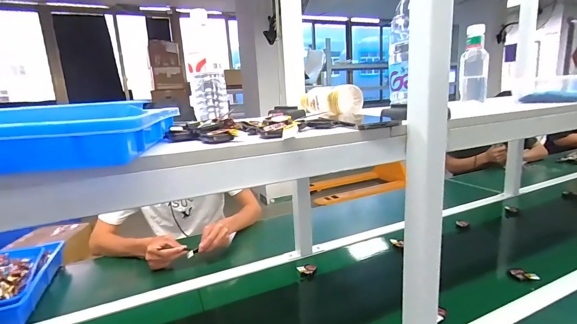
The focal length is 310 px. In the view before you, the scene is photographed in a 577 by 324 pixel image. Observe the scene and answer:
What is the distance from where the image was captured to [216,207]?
3.956ft

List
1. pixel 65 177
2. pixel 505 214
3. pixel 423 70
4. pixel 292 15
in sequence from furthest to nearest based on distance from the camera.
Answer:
pixel 505 214 > pixel 292 15 > pixel 423 70 > pixel 65 177

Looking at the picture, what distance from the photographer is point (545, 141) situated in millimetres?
1783

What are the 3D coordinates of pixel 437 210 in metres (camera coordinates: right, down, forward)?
(0.225, 0.073, 0.471)

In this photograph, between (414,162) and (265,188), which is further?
(265,188)

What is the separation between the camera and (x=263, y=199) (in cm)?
284.6

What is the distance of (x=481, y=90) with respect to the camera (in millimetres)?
785

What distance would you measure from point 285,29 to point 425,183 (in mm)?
543

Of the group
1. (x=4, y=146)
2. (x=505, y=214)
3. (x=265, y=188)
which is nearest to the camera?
(x=4, y=146)

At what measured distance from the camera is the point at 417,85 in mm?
444

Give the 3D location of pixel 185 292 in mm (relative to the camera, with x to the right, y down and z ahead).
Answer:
(-250, 317, 760)

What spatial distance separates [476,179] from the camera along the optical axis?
1531 millimetres

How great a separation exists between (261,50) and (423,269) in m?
2.34

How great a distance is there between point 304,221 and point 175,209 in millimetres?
497

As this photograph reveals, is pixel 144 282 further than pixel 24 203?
Yes

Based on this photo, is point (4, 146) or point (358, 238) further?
point (358, 238)

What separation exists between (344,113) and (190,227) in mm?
763

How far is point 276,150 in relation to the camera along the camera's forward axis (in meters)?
0.40

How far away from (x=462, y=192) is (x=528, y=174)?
60.1cm

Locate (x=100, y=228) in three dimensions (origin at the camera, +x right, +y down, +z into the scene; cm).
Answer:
(-59.7, 21.0, 99.5)

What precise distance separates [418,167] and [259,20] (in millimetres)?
2233

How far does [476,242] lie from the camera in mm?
1335

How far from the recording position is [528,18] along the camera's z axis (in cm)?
107.0
